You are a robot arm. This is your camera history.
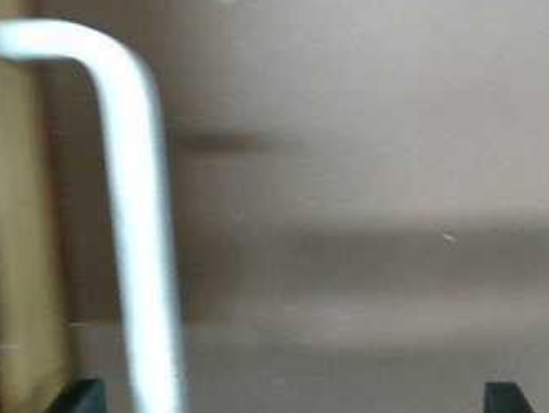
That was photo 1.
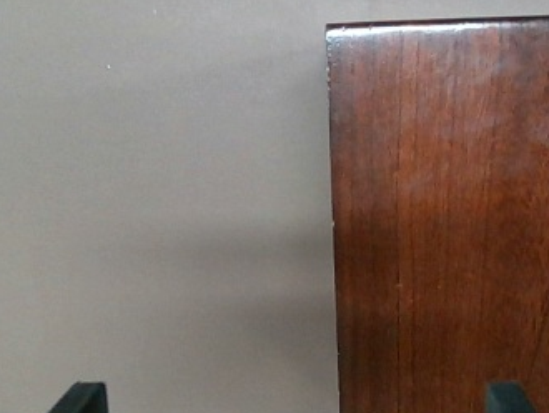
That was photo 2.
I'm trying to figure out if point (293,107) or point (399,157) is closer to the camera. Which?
point (399,157)
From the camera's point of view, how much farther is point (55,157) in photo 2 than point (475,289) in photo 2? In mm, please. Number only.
228
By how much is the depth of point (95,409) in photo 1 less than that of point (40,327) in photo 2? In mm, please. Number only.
485
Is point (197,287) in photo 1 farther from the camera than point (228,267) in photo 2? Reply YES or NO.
NO
